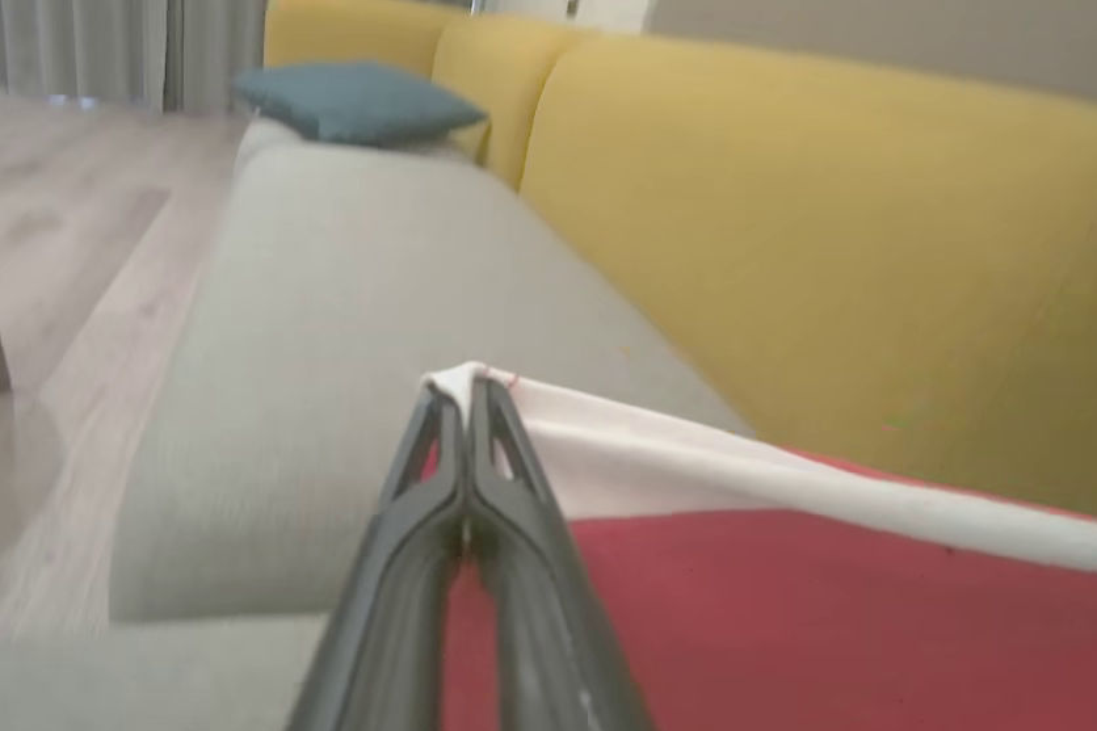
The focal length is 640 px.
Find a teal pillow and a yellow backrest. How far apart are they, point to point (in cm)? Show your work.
Teal pillow: at (353, 103), depth ≈ 144.3 cm
Yellow backrest: at (961, 267), depth ≈ 48.5 cm
Difference across the image ≈ 79.5 cm
Depth difference = 144.3 − 48.5 = 95.8 cm
Total distance = √(difference across the image² + depth difference²) = √(79.5² + 95.8²) = 124.5 cm
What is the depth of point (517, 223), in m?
1.076
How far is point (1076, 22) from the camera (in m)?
0.679
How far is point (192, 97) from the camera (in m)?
3.214
